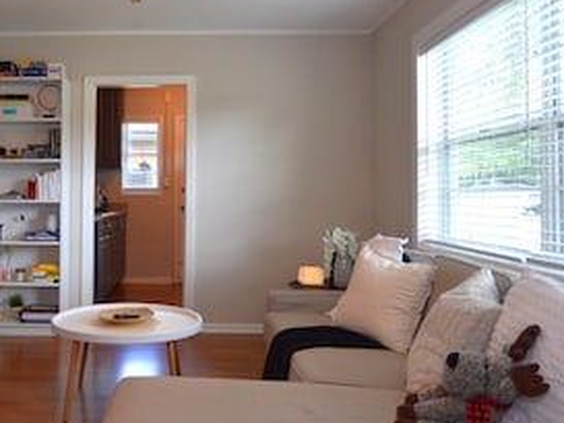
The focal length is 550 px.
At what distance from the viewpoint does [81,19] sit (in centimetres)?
401

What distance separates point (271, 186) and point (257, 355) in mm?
1389

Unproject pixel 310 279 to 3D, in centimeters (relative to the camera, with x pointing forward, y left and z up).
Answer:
(382, -15, -45)

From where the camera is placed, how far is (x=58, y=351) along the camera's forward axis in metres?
3.81

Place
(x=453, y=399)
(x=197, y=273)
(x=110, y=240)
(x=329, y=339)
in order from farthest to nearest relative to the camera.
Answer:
(x=110, y=240) → (x=197, y=273) → (x=329, y=339) → (x=453, y=399)

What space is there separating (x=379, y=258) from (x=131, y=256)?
186 inches

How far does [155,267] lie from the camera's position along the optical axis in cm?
712

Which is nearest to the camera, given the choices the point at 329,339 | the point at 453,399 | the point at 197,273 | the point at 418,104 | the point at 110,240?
the point at 453,399

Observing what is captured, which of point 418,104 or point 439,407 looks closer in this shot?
point 439,407

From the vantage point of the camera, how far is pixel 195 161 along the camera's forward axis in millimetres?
4531

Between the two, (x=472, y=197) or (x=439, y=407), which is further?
(x=472, y=197)

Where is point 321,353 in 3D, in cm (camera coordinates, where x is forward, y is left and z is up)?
(256, -14, -63)

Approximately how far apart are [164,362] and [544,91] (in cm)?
267

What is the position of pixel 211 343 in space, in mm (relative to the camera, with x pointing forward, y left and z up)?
(4319, 580, -1027)

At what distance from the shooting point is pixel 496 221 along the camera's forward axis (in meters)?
3.00

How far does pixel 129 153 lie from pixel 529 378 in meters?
6.12

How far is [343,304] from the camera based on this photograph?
9.92 ft

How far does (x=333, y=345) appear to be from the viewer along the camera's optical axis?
2.75 meters

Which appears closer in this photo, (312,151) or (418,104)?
(418,104)

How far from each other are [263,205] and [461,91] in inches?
73.7

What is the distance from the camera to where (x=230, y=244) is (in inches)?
182

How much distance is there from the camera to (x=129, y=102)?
6.87 metres

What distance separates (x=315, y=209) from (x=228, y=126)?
39.3 inches
